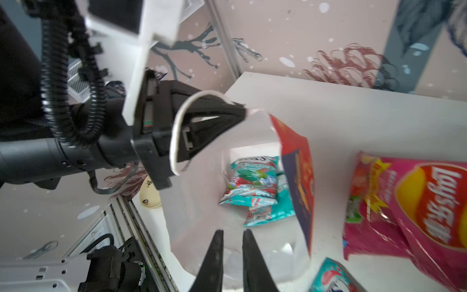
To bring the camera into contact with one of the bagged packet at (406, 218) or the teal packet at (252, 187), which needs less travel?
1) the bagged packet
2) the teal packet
1)
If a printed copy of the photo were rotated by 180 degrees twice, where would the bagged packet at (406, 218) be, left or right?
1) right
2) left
1)
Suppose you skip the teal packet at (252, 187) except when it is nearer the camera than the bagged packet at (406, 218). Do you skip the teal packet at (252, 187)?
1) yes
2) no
1)
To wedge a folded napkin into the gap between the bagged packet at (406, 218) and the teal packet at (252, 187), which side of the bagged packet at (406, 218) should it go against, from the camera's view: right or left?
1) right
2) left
2)
